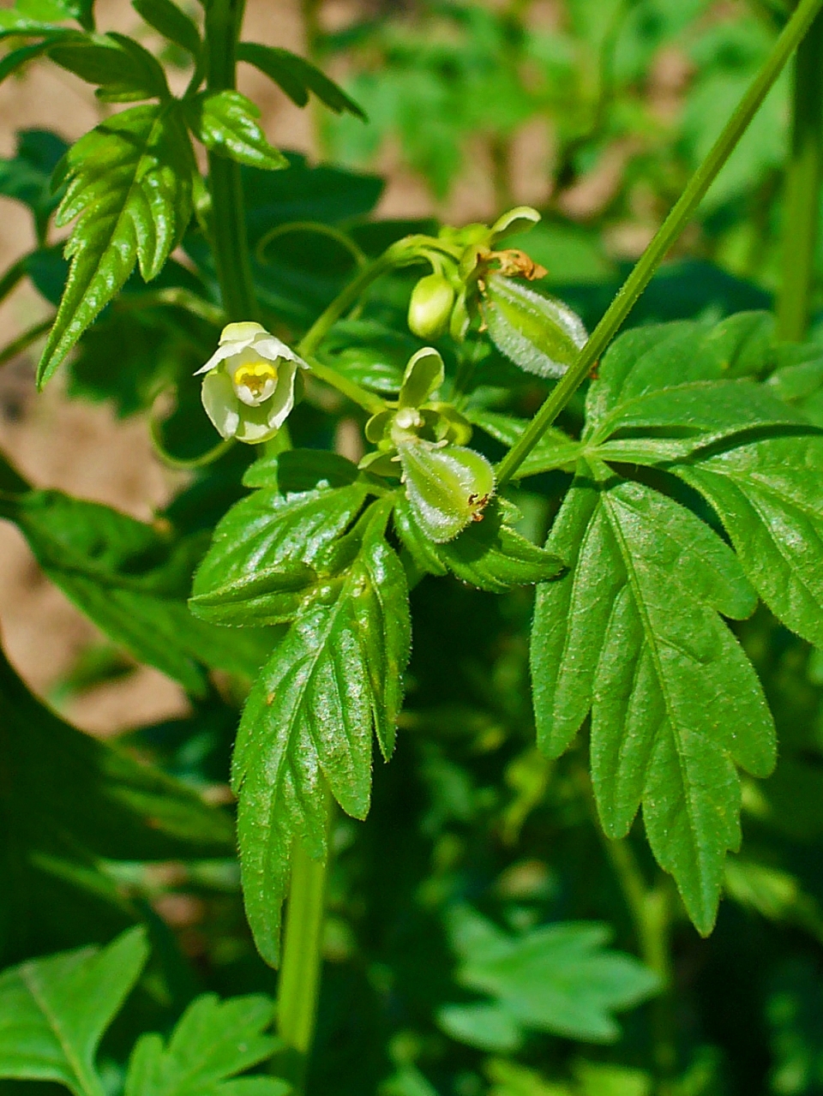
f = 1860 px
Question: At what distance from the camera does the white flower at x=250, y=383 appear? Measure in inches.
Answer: ~4.3 in

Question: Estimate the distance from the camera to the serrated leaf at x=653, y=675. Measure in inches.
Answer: ~4.4 in

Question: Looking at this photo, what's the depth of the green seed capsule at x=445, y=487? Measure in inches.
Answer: ~4.2 in

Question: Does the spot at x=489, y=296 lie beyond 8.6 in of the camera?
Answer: no

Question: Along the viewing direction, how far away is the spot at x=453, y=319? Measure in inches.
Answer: ~4.5 in

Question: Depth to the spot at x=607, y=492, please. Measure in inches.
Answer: ~4.5 in

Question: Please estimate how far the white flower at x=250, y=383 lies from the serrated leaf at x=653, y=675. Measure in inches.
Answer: ~1.2 in

